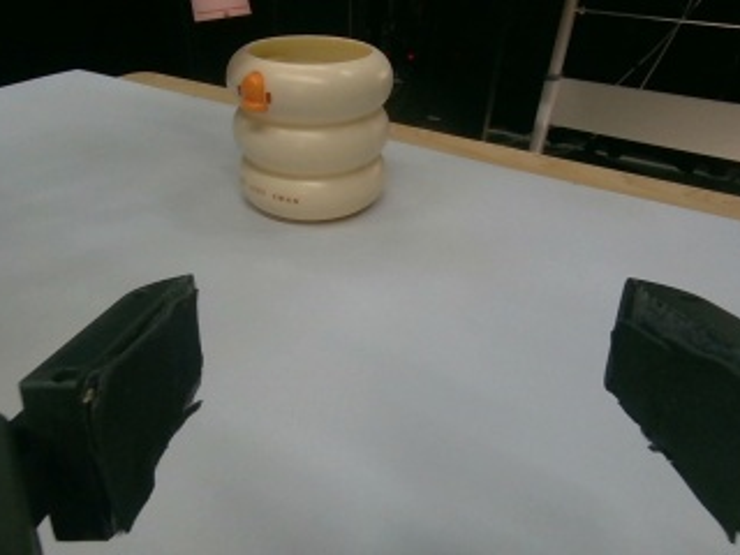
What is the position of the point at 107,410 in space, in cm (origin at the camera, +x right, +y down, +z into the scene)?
(-3.2, 1.6, 6.1)

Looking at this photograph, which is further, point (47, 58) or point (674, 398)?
point (47, 58)

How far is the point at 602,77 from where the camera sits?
1.68 meters

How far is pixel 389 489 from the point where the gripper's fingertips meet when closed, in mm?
97

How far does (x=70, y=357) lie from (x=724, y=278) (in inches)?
13.32

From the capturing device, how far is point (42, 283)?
0.27 m

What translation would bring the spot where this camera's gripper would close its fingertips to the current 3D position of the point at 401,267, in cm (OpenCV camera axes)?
(1.3, -1.2, 18.0)

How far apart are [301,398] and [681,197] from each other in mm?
381

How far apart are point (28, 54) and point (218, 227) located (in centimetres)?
97.7

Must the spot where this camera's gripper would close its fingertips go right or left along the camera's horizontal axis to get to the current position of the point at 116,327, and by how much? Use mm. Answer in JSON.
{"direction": "left", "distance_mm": 41}

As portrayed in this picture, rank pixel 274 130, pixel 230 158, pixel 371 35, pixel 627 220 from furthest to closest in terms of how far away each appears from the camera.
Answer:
pixel 371 35 > pixel 230 158 > pixel 627 220 > pixel 274 130

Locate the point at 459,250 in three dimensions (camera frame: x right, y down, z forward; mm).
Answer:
(54, -16, 309)

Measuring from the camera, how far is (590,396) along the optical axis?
0.22 m

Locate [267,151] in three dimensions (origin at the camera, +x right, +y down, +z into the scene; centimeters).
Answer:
(-6.1, -7.5, 29.8)

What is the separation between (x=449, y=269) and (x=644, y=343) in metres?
0.21

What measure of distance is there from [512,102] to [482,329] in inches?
67.70

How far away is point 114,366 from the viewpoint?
0.206 feet

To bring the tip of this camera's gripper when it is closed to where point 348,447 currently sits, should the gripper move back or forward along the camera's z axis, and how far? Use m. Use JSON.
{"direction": "forward", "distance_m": 0.081}

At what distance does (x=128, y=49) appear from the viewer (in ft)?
3.92

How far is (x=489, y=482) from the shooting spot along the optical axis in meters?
0.18

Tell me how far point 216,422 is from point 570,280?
0.669 ft

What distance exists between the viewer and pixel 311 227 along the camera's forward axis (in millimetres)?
324

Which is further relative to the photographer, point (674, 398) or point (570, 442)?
point (570, 442)

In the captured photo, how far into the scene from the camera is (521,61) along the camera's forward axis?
1.65m

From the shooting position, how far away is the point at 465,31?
1717 mm

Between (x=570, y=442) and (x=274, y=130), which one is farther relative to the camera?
(x=274, y=130)

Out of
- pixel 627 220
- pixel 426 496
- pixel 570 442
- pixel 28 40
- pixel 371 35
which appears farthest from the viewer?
pixel 371 35
